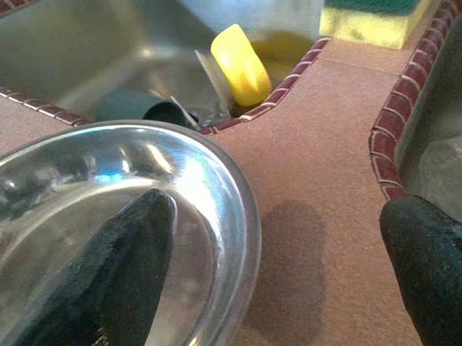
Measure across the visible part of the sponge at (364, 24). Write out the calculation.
Physical size ≈ 7.3 cm
Edges: (320, 24), (417, 24)
Size in pixels = 417 − 320 = 97 px
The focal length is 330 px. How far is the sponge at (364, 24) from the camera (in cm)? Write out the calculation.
Distance = focal length × physical size / size in pixels = 330 × 7.3 / 97 = 24.8 cm
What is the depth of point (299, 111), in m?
0.207
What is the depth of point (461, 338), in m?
0.064
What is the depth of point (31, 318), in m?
0.054
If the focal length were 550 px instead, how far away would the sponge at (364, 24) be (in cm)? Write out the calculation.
Distance = focal length × physical size / size in pixels = 550 × 7.3 / 97 = 41.4 cm
